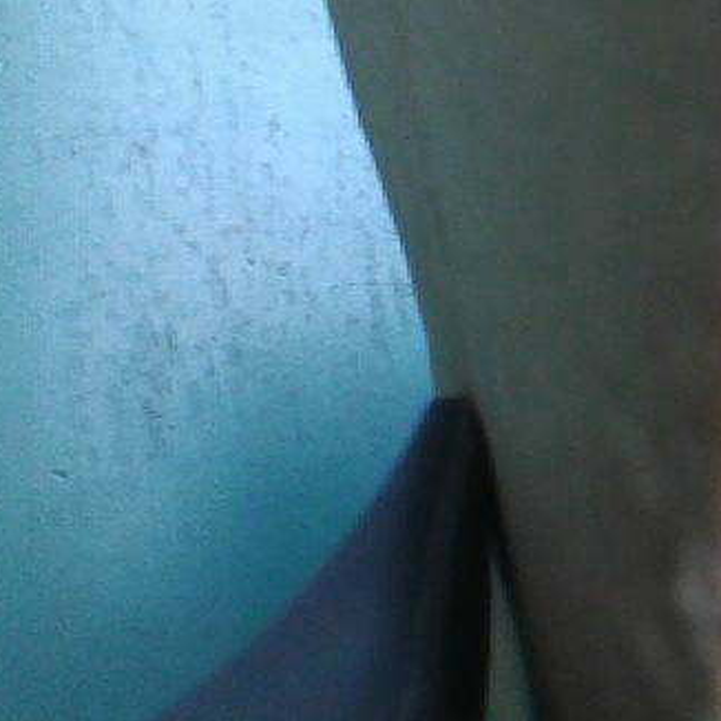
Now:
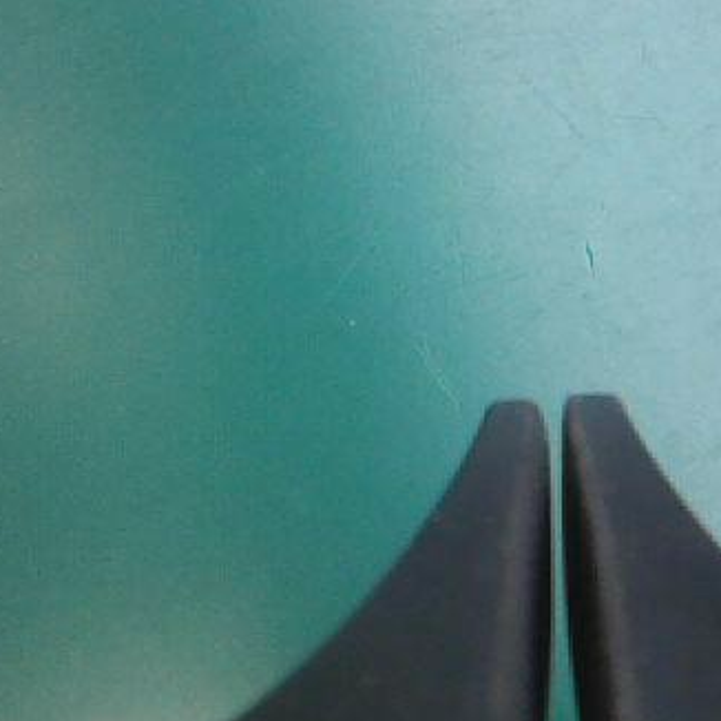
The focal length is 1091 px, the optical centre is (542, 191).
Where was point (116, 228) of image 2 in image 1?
out of view
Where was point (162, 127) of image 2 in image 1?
out of view
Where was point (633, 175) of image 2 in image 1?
out of view
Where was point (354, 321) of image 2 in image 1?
out of view
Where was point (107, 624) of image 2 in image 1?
out of view
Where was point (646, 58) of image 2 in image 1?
out of view
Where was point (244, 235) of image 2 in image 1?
out of view
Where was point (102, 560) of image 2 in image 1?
out of view
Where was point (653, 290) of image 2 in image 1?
out of view
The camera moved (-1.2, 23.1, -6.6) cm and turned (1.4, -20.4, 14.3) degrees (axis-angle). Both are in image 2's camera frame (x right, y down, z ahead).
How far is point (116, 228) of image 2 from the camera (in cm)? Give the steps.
In image 1: out of view, so can't triangulate
Depth ≈ 32.2 cm
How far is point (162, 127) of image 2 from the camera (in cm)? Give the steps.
In image 1: out of view, so can't triangulate
Depth ≈ 33.5 cm
